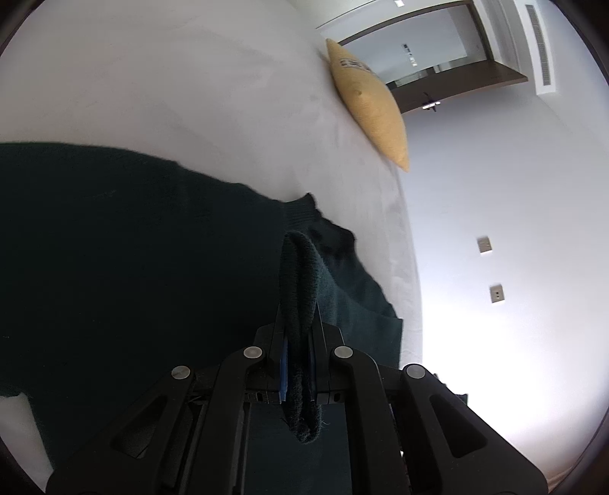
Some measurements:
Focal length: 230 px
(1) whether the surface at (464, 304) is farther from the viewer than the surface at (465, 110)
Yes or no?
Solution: No
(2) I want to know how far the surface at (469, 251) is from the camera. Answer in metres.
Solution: 1.47m
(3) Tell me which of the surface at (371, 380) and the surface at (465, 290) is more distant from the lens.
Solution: The surface at (465, 290)
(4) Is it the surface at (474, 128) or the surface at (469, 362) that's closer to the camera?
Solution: The surface at (469, 362)
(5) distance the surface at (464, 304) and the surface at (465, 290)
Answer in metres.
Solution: 0.11m
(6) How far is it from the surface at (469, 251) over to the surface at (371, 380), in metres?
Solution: 1.91m
